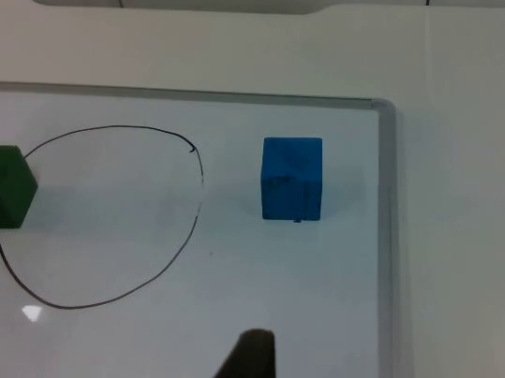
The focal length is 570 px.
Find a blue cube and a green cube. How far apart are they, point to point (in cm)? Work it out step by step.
Blue cube: pixel (291, 178), depth ≈ 44.5 cm
Green cube: pixel (14, 186), depth ≈ 45.7 cm
Gap in the image plane ≈ 22.0 cm
Depth gap = 45.7 - 44.5 = 1.2 cm
Total distance = sqrt(gap in the image plane^2 + depth gap^2) = sqrt(22.0^2 + 1.2^2) = 22.0 cm
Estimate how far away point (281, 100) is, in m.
0.591
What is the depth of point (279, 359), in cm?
39.9
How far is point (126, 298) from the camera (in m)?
0.435
